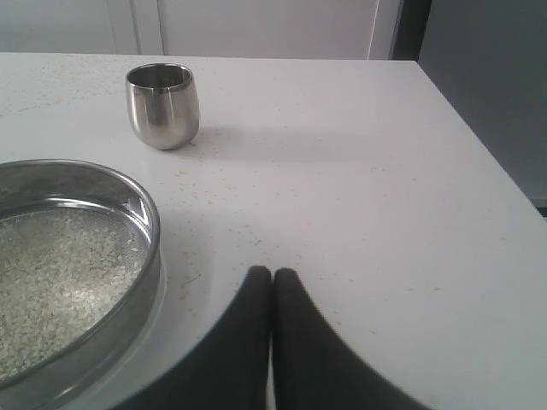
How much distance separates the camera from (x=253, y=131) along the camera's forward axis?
0.513 m

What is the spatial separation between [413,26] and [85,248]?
0.775 metres

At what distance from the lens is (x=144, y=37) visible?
89.7 cm

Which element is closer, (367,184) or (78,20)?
(367,184)

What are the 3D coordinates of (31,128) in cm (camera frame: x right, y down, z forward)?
(-29.3, -7.5, 51.7)

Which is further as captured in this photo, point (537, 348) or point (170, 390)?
point (537, 348)

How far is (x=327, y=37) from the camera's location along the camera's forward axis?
2.917 feet

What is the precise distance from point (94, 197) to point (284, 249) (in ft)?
0.576

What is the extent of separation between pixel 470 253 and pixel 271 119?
28.6 cm

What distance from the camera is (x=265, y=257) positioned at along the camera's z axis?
349 mm

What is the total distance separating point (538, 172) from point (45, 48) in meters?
1.248

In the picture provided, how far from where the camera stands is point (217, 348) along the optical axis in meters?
0.080

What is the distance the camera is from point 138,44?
0.907m

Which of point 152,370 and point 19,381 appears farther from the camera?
point 152,370

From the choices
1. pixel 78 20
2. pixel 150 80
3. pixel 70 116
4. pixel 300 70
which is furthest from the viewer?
pixel 78 20

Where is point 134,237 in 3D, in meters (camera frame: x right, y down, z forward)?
(-0.118, 0.040, 0.362)

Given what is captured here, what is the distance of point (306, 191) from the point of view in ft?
1.374

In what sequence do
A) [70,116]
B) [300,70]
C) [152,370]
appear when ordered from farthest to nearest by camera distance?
[300,70]
[70,116]
[152,370]

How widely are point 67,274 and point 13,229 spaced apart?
0.238ft

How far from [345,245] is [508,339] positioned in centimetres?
13.2

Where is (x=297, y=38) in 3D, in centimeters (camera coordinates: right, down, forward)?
(5.3, -32.1, 89.1)

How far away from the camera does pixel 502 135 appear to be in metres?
1.067

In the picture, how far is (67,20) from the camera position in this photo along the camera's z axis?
877mm
